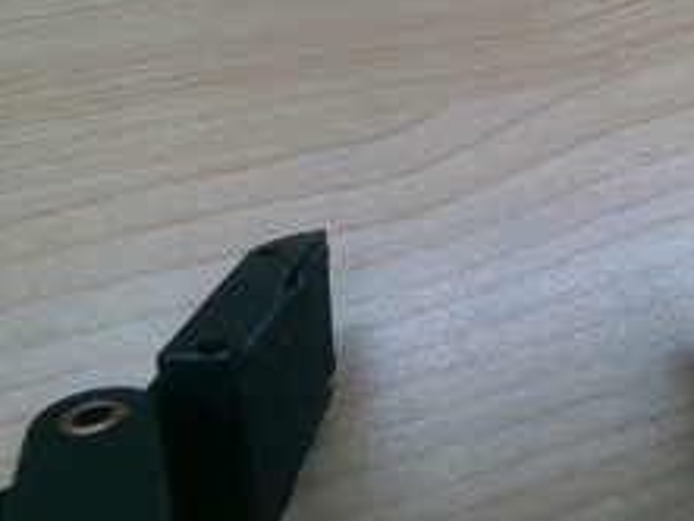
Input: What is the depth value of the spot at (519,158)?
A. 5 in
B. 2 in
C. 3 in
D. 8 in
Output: A. 5 in
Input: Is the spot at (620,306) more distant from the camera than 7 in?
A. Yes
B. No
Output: B. No
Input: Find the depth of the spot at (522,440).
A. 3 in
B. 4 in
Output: B. 4 in
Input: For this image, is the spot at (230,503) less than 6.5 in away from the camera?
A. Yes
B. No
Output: A. Yes
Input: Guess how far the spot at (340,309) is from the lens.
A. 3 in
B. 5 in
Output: B. 5 in
